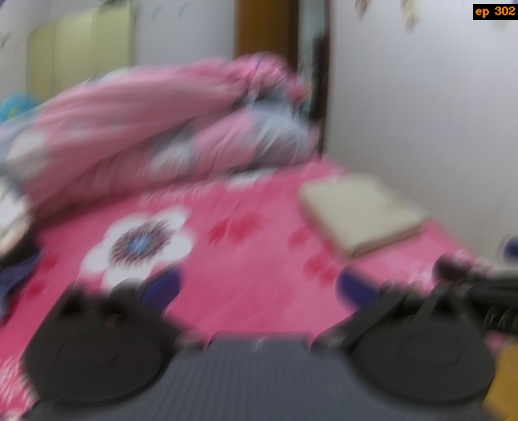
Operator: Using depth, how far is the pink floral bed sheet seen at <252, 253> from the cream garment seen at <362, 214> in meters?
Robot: about 0.242 m
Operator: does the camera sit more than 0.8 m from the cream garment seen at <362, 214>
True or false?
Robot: false
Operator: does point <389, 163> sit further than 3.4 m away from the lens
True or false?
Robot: false
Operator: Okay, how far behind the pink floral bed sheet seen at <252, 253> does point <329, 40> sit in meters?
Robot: about 1.171 m
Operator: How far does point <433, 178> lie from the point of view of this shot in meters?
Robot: about 1.084 m
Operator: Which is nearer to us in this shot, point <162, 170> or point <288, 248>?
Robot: point <288, 248>
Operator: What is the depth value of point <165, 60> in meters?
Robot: about 1.956 m
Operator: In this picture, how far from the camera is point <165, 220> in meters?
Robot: about 0.527 m
